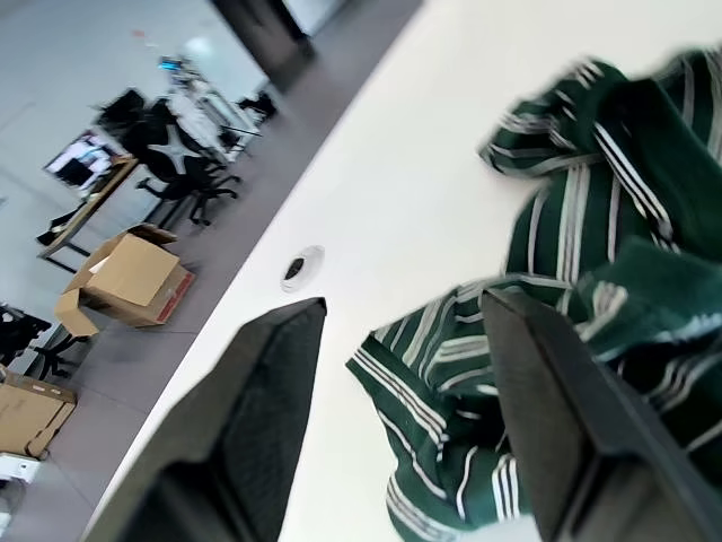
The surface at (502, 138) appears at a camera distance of 25.9 centimetres.
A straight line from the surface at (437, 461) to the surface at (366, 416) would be 8.2 centimetres long.
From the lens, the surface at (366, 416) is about 23.8 centimetres away.
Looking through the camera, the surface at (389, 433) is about 19.7 centimetres away.
